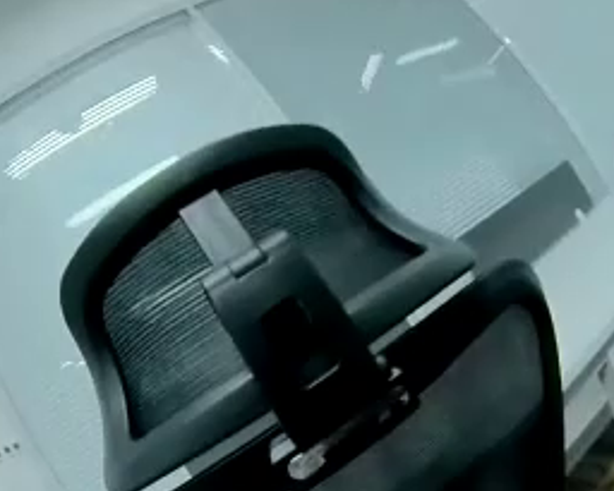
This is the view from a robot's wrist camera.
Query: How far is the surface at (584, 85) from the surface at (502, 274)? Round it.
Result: About 180 centimetres
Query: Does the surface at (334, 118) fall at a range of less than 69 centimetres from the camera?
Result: No
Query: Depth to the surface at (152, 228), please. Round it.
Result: About 26 centimetres
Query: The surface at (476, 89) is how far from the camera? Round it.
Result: About 156 centimetres
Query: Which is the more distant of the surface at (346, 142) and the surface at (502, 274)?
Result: The surface at (346, 142)
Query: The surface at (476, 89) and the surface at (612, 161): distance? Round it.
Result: About 76 centimetres
